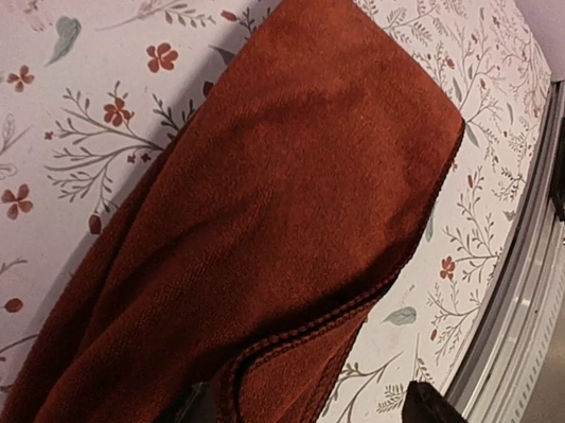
(1) To back the gripper away from the rust-brown towel located at column 237, row 275 along the image's horizontal axis, should it move left or right?
Solution: right
(2) Which lateral direction should the end effector move to line up with the floral table cover located at column 95, row 60?
Solution: left
(3) I need the image direction: is the rust-brown towel located at column 237, row 275 up or down from the floral table cover located at column 95, row 60 in this shot?
Solution: down
